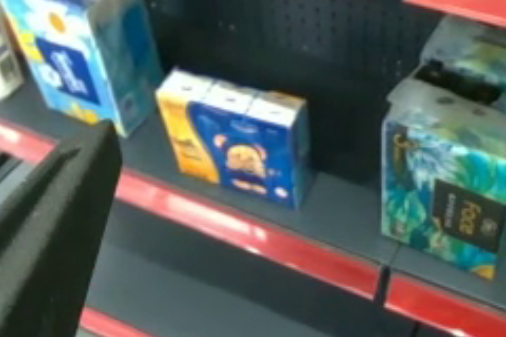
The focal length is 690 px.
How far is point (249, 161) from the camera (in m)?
0.747
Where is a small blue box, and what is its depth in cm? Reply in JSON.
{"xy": [76, 15], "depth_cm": 73.8}
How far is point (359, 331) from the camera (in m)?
1.063
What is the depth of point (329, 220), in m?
0.776
